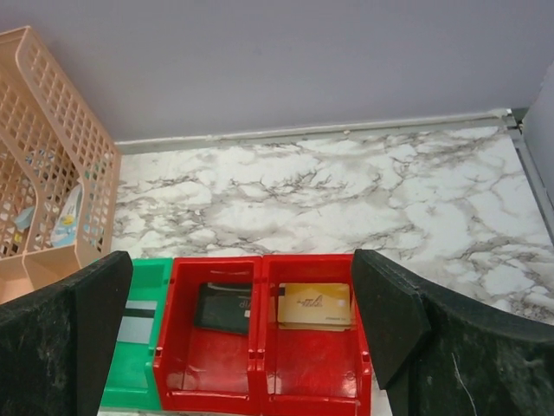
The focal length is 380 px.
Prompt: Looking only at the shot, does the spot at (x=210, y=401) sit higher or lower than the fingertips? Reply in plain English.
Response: In the shot, the spot at (x=210, y=401) appears lower than the fingertips.

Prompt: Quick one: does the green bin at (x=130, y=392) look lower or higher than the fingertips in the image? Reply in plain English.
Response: The green bin at (x=130, y=392) is lower in the image.

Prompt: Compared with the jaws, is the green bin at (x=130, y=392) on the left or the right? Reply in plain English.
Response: With respect to the fingers, the green bin is located on the left.

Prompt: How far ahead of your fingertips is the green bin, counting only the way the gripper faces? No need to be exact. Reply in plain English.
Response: The gripper's remaining advance to be level with the green bin is 0.04 m.

